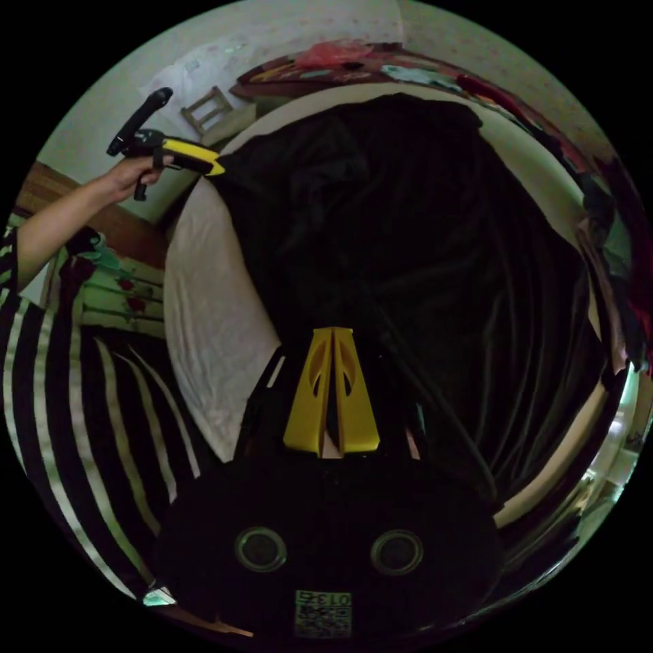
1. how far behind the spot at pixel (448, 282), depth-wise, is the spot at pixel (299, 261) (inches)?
1.2 inches
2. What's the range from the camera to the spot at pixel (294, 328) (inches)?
7.9 inches
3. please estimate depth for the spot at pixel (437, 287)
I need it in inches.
6.8 inches
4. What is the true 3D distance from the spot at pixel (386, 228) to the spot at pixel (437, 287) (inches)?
3.2 inches
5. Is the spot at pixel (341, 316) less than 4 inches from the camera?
no
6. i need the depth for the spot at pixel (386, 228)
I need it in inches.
7.3 inches
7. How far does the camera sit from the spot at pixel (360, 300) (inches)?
7.4 inches
